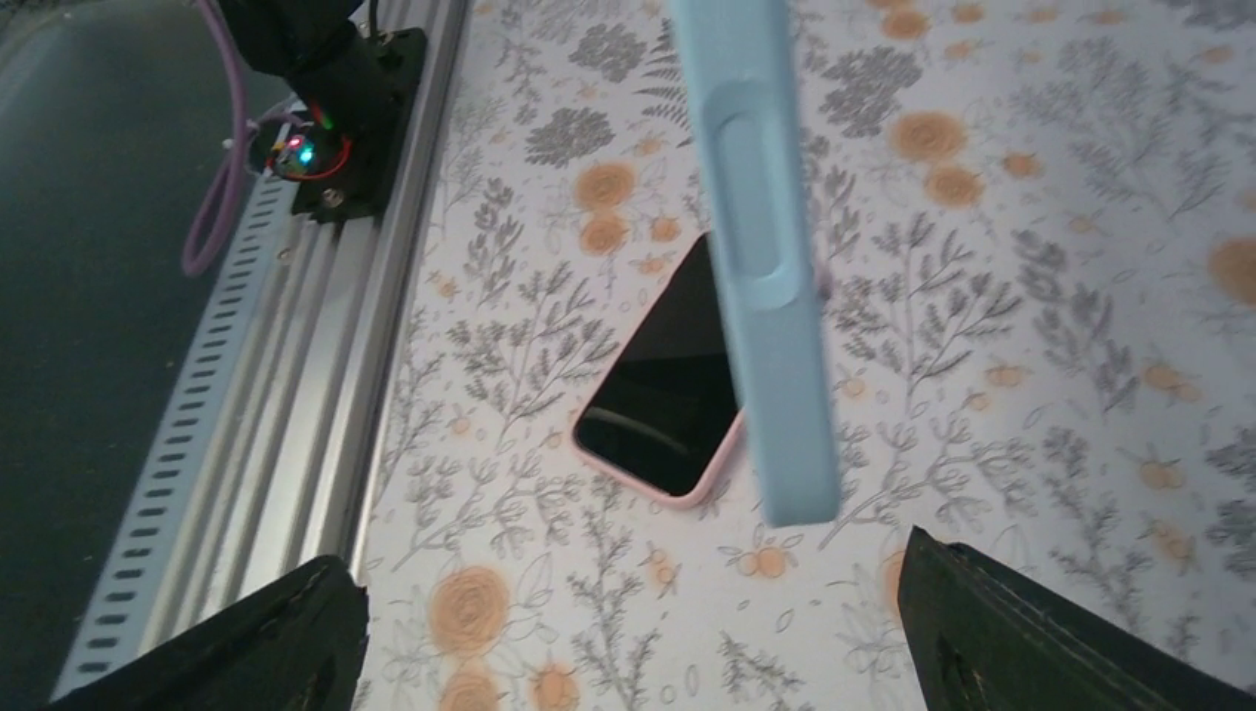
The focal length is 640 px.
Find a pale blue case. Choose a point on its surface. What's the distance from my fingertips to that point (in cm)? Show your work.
Where the fingertips would meet: pixel (643, 587), depth ≈ 9.5 cm
Pale blue case: pixel (735, 40), depth ≈ 6.9 cm
Ahead = object depth − fingertip depth = 6.9 − 9.5 = -2.6 cm
Right of the fingertips ≈ 0.9 cm
Down from the fingertips ≈ -6.9 cm
Total distance = √(ahead² + right² + down²) = √((-2.6)² + 0.9² + (-6.9)²) = 7.4 cm
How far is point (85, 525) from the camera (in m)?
0.357
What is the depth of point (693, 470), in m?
0.290
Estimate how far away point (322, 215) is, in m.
0.436
